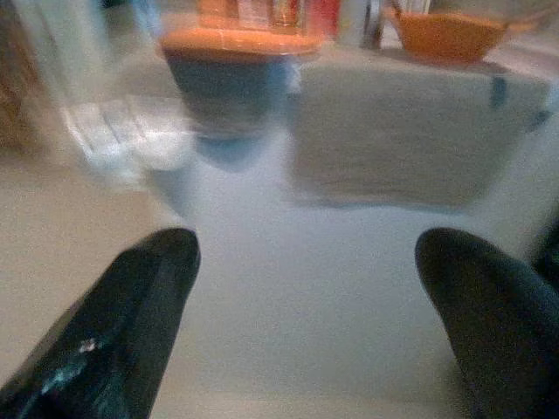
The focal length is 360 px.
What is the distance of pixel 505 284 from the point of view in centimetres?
6.9

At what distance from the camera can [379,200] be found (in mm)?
558

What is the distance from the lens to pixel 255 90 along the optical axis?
0.430 meters

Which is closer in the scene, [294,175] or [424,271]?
[424,271]

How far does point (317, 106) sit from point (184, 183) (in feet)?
0.758

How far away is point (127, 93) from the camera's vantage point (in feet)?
1.382

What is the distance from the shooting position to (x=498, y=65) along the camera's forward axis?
1.430 ft

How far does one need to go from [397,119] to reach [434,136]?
0.061 metres

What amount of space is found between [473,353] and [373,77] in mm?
402

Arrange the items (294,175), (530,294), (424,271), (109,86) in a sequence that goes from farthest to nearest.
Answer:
(294,175) → (109,86) → (424,271) → (530,294)

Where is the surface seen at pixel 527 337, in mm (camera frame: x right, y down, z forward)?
(43, 22, 62)

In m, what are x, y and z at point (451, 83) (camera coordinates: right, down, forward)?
(0.208, -0.159, 0.431)

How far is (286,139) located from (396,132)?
150 mm

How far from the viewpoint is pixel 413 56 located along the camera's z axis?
45.1cm

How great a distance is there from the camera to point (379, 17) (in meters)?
0.521

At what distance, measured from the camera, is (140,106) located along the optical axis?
429mm

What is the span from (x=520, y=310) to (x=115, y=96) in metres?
0.455

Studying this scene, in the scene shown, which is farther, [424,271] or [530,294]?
[424,271]

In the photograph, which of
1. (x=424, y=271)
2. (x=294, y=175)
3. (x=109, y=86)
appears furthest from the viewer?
(x=294, y=175)

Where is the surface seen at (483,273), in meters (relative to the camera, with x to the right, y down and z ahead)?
(0.043, 0.013, 0.075)

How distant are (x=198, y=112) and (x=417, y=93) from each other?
27.6cm

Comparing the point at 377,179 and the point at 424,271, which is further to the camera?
the point at 377,179

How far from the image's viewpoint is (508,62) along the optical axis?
17.61 inches
